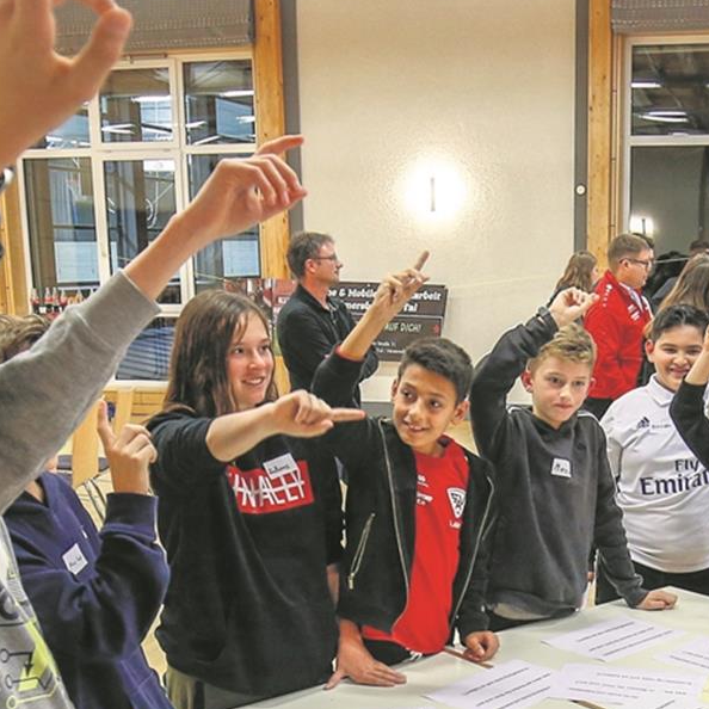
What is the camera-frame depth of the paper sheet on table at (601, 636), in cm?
210.4
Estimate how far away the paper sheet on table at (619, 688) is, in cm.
185.8
